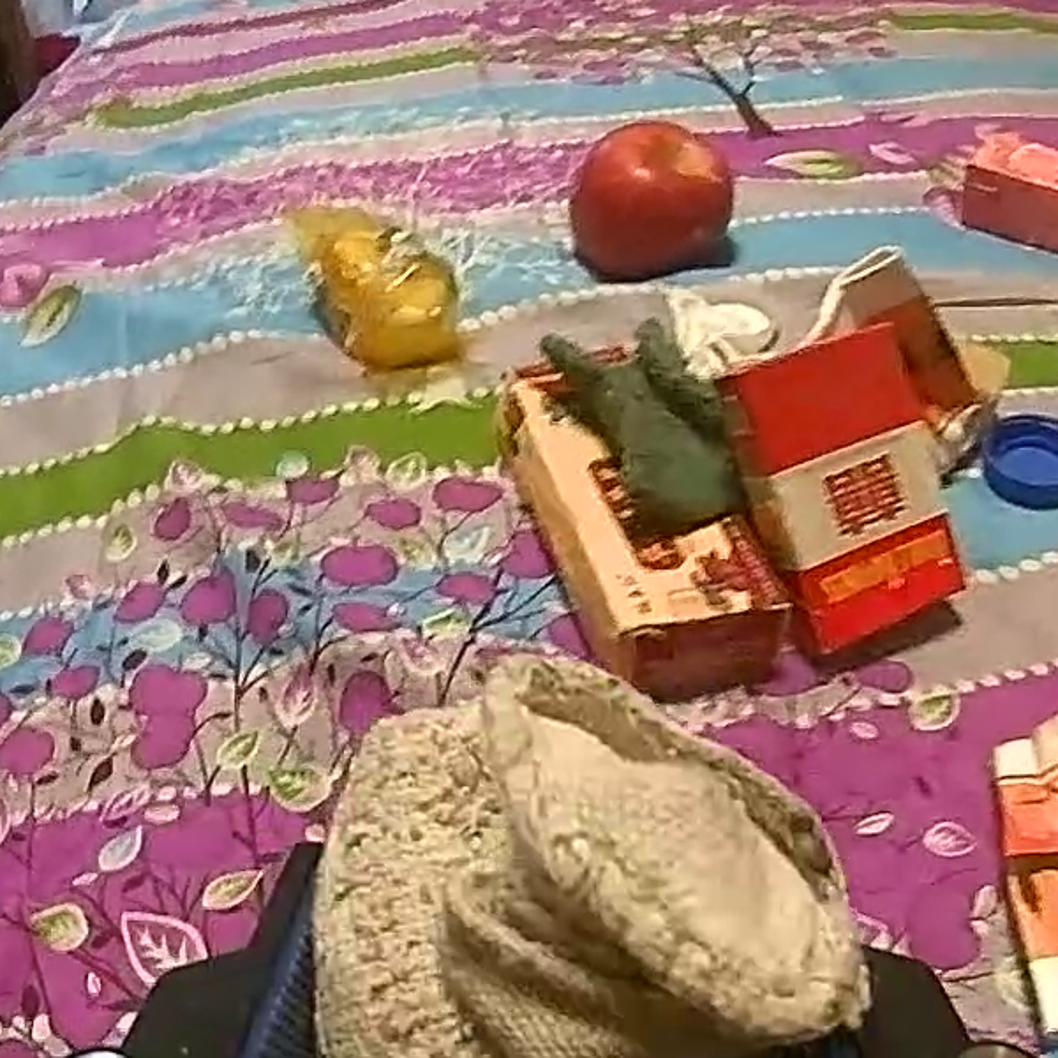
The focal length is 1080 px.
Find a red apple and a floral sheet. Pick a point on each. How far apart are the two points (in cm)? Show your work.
Red apple: at (649, 198), depth ≈ 47.1 cm
Floral sheet: at (9, 857), depth ≈ 29.8 cm
Gap in the image plane ≈ 34.1 cm
Depth gap = 47.1 - 29.8 = 17.3 cm
Total distance = √(gap in the image plane² + depth gap²) = √(34.1² + 17.3²) = 38.2 cm
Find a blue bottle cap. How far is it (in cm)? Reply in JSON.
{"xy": [1032, 462], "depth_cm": 37.7}
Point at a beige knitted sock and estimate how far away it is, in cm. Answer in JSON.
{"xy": [573, 926], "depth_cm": 7.5}
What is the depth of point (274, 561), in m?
0.360
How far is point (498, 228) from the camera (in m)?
0.534
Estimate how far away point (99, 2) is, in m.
2.794
